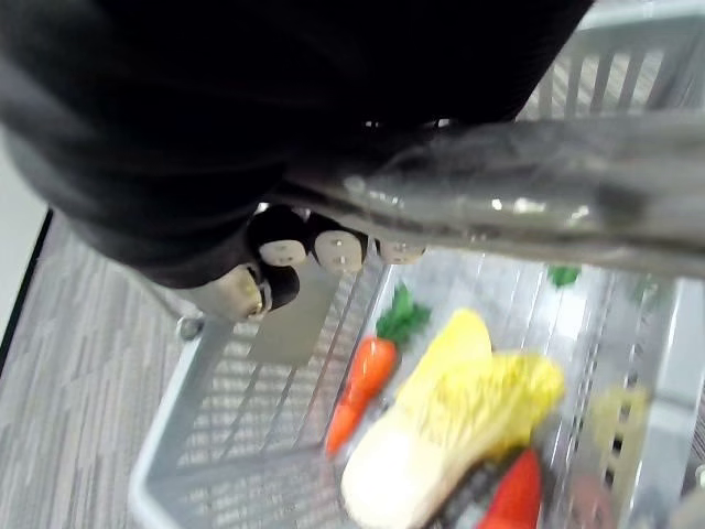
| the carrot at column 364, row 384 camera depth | 32.5 cm |
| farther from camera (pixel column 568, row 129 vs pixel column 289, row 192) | Pixel column 289, row 192 |
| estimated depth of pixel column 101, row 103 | 4.5 cm |
